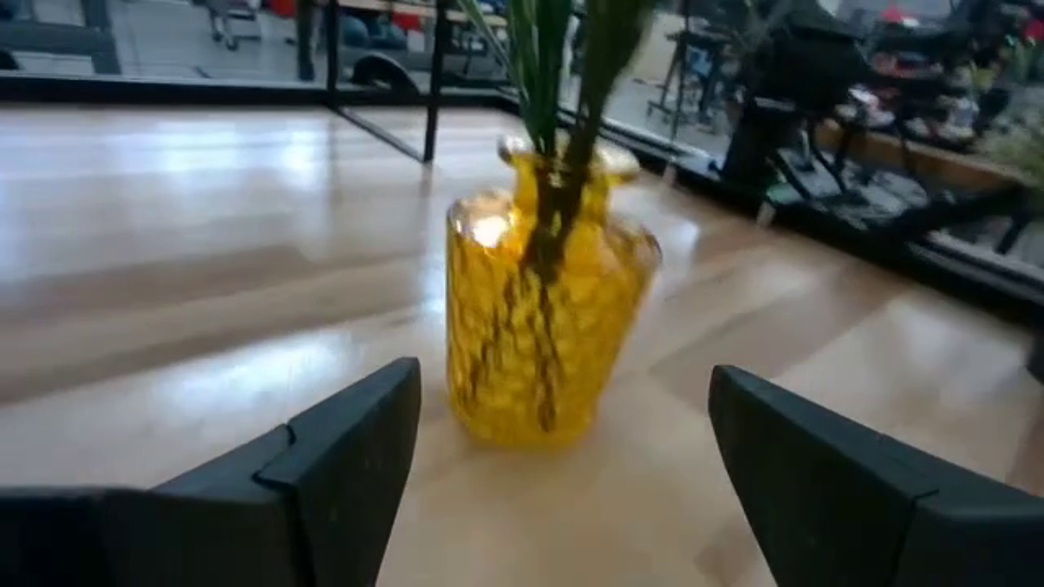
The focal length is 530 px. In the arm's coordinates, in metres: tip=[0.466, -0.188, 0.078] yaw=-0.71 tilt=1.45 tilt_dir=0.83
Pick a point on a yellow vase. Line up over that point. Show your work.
Yellow vase: pixel (542, 307)
Spot straight below the gripper: below the picture
Gap right in the picture ≈ -0.002 m
Gap up in the picture ≈ 0.056 m
Picture right, in the arm's axes = (cos(yaw), sin(yaw)) = (cos(-0.71), sin(-0.71)) = (0.758, -0.652)
Picture up, in the arm's axes = (-sin(yaw), cos(yaw)) = (0.652, 0.758)
Move = gap right * picture right + gap up * picture up = -0.002 * (0.758, -0.652) + 0.056 * (0.652, 0.758) = (0.035, 0.044) m
Goal = tip + move = (0.466, -0.188) + (0.035, 0.044) = (0.501, -0.144) m
Distance to move = sqrt(0.035^2 + 0.044^2) = 0.056 m
Lined up already (within 0.02 m)? 0.056 >= 0.02, so no
